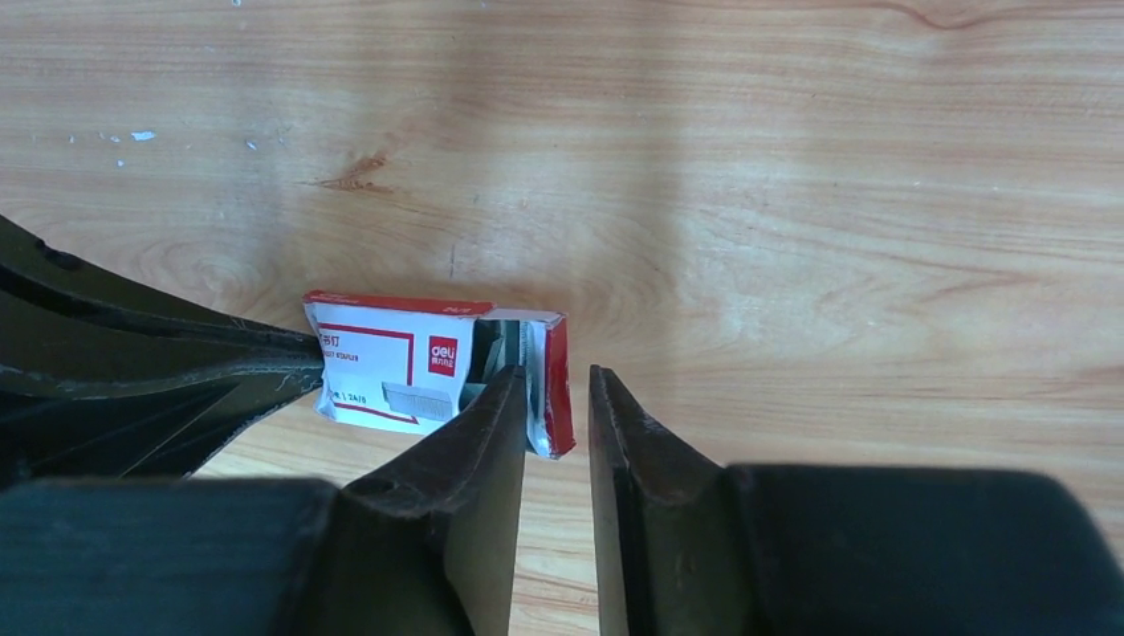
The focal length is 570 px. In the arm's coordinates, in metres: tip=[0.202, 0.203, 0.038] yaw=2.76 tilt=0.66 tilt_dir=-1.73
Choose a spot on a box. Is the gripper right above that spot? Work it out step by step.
Box: pixel (415, 350)
Spot straight below the gripper: (533, 383)
Error right in the image ≈ -0.034 m
Error up in the image ≈ 0.006 m
Image right, in the arm's axes = (cos(yaw), sin(yaw)) = (cos(2.76), sin(2.76)) = (-0.928, 0.372)
Image up, in the arm's axes = (-sin(yaw), cos(yaw)) = (-0.372, -0.928)
Move = error right × image right + error up × image up = -0.034 × (-0.928, 0.372) + 0.006 × (-0.372, -0.928) = (0.029, -0.018) m
New position = tip + move = (0.202, 0.203) + (0.029, -0.018) = (0.231, 0.185) m
Distance to move = √(0.029² + (-0.018)²) = 0.034 m
Lined up (within 0.02 m)? 0.034 ≥ 0.02, so no
